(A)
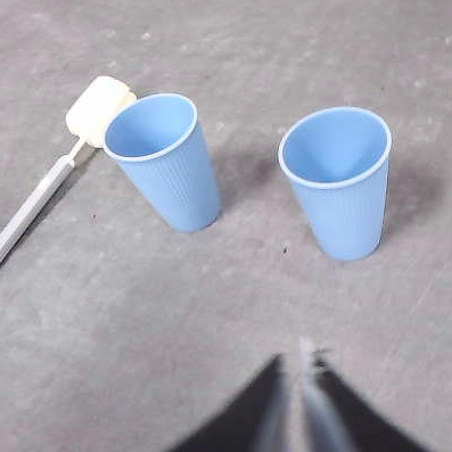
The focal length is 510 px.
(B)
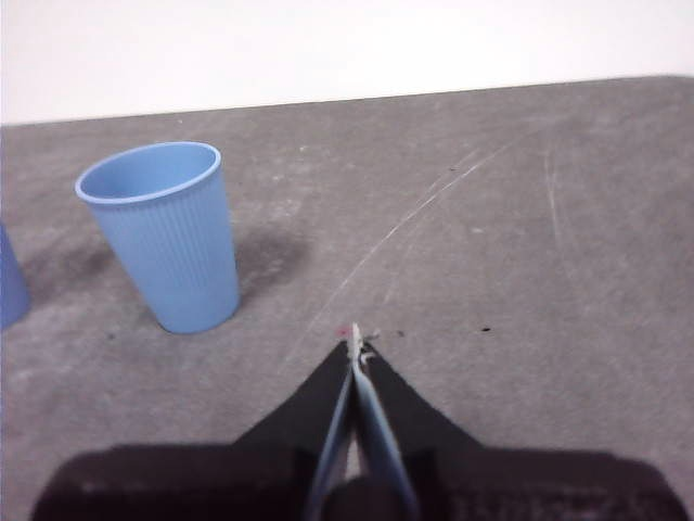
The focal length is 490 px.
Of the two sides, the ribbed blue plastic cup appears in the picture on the left.
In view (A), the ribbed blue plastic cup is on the left.
